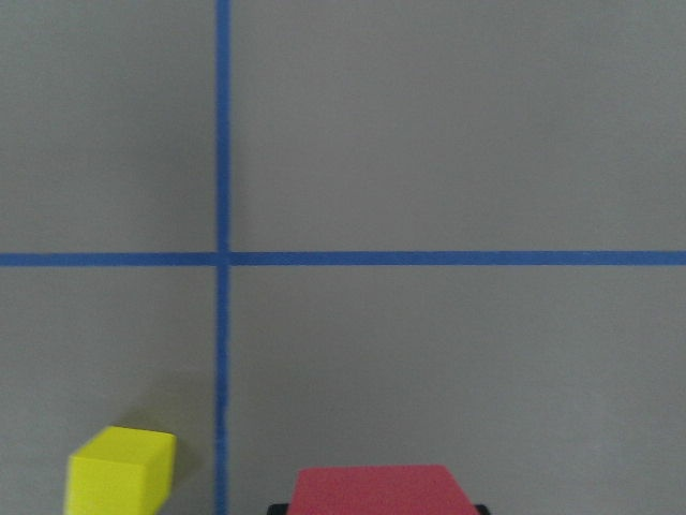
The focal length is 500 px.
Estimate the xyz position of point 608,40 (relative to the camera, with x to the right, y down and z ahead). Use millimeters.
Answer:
(171, -142, 320)

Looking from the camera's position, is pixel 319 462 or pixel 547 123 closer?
pixel 547 123

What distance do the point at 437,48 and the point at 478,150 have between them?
0.233ft

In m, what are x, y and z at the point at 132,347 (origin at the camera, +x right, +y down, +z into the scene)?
(-0.149, 0.062, 0.353)

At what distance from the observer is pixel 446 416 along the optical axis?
0.351m

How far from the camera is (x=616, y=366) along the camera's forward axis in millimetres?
344

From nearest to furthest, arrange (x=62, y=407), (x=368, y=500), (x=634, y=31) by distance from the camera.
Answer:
(x=368, y=500) < (x=634, y=31) < (x=62, y=407)

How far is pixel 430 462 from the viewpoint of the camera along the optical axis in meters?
0.355

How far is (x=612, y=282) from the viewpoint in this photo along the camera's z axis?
0.338 meters

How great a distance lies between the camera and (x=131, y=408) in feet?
1.173

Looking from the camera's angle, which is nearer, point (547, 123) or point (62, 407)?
point (547, 123)

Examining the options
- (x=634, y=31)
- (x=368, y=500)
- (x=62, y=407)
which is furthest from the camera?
(x=62, y=407)

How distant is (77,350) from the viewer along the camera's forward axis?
35.4 cm

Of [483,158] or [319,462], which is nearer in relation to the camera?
[483,158]

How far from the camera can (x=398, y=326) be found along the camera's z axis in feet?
1.131

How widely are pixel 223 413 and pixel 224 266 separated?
0.106m

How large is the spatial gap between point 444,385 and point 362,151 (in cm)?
17.1

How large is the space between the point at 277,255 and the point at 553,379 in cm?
21.0

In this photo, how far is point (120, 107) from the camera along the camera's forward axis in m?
0.334

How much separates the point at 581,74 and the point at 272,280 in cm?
24.5

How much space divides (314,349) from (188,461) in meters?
0.125

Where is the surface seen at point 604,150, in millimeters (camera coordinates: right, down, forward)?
(172, -72, 328)

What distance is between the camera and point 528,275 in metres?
0.338
